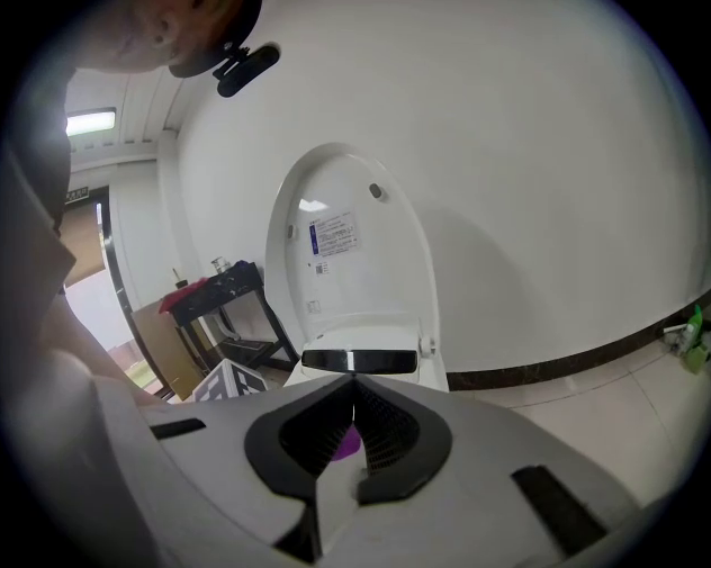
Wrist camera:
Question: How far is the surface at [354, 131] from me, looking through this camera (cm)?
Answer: 48.4 cm

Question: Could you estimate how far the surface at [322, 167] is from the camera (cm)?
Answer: 39.5 cm

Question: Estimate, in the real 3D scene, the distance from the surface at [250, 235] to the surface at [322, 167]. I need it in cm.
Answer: 70.4 cm

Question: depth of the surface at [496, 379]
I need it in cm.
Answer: 54.3 cm

